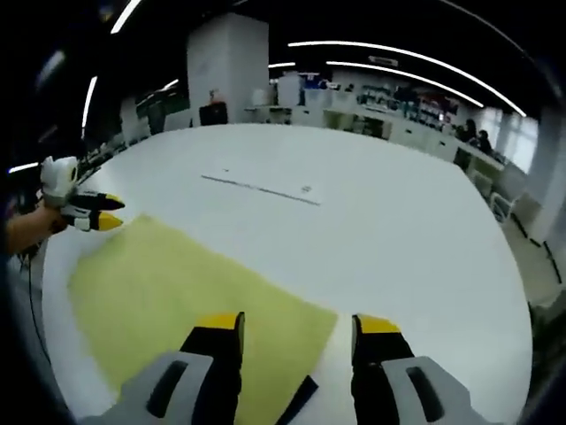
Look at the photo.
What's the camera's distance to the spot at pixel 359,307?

16 cm.

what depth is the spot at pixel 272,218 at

27 cm.

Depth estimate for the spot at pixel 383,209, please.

28 cm.

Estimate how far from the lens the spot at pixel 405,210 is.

28 cm.

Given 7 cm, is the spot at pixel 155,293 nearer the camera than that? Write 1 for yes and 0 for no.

0

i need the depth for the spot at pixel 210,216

27 cm.

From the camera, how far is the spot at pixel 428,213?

28 cm.

